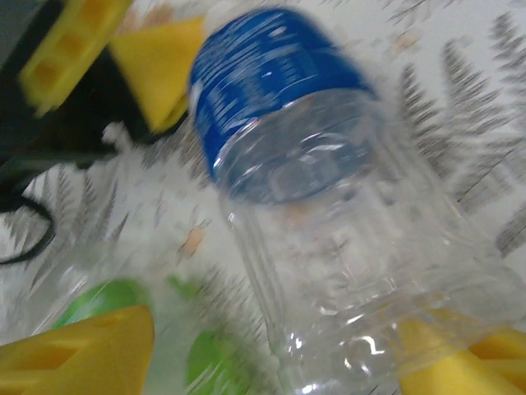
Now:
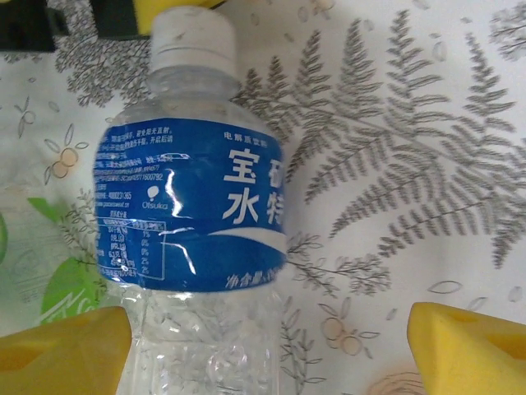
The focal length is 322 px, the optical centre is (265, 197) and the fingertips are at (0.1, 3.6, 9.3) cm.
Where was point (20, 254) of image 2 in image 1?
[163, 329]
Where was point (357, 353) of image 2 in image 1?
out of view
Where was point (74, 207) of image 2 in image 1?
[204, 281]
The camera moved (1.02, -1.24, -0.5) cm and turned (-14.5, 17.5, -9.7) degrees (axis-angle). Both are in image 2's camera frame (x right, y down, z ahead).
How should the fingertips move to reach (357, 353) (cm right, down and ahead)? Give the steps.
In image 1: out of view, so can't triangulate
Depth by eye: about 13.7 cm
Right of the camera = (x - centre x) * depth / focal length = (357 - 265) * 13.7 / 322 = 3.9 cm
Down from the camera = (y - centre y) * depth / focal length = (353 - 197) * 13.7 / 322 = 6.6 cm
From the fingertips = (right, down, depth) - fingertips = (3.9, 6.6, 13.7) - (0.1, 3.6, 9.3) = (3.8, 3.0, 4.4) cm
Between the fingers? no
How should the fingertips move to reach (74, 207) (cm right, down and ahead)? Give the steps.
In image 1: (204, 281)
Lens distortion: small
Without the rotation = (204, 281) rotated by (14.5, -17.5, 9.7) degrees = (88, 181)
Disparity in y = 181 - 207 = -26 px
Pixels from centre = 181 - 197 = -16 px
Depth = (focal length * move down - pixels from centre * move ahead) / disparity = (322 * (-1.24) - (-16) * (-0.5)) / (-26) = (-399.28 - 8) / (-26) = -407.28 / (-26) = 15.7 cm
Right of the camera = (x - centre x) * depth / focal length = (74 - 265) * 15.7 / 322 = -9.3 cm
Down from the camera = (y - centre y) * depth / focal length = (207 - 197) * 15.7 / 322 = 0.5 cm
From the fingertips = (right, down, depth) - fingertips = (-9.3, 0.5, 15.7) - (0.1, 3.6, 9.3) = (-9.4, -3.1, 6.4) cm
Between the fingers? no
